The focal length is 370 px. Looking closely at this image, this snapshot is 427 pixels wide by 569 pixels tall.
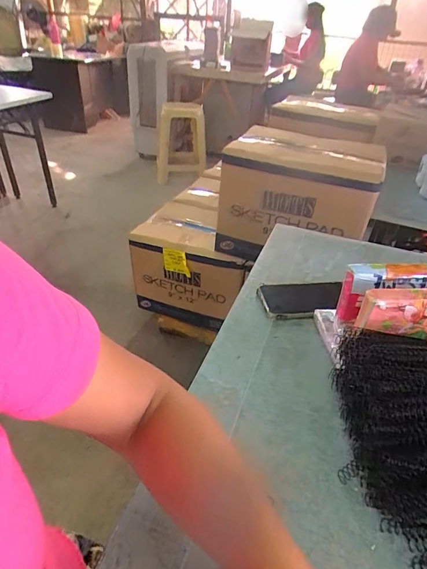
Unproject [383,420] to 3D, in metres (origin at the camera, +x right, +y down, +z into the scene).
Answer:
(0.161, 0.128, 0.353)

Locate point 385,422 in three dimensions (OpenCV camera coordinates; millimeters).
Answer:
(162, 131, 353)

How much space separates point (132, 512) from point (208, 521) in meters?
0.117

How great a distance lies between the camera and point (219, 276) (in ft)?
4.660

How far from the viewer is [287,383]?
463 millimetres

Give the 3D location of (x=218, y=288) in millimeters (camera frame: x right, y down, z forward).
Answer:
(19, 17, 1467)

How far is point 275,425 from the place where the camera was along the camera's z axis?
411mm

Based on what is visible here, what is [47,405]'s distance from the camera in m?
0.230

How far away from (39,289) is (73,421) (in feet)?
0.347

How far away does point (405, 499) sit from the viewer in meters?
0.338

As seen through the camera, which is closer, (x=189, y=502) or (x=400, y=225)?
(x=189, y=502)

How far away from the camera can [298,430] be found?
1.351ft

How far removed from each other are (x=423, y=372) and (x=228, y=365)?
0.223 meters

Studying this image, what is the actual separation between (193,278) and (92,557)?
43.53 inches

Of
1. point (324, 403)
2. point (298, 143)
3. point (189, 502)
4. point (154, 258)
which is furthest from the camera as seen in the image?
point (154, 258)

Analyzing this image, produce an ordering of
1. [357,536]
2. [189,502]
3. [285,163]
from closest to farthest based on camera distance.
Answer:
[189,502]
[357,536]
[285,163]

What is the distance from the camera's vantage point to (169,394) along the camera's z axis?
292 mm

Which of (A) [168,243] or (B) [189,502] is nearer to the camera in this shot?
(B) [189,502]

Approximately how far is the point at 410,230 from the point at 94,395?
4.458 ft

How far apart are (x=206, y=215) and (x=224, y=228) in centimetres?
32.1

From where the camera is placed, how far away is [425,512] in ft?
1.099

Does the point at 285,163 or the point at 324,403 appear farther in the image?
the point at 285,163

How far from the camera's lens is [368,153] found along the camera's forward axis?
130.3 cm
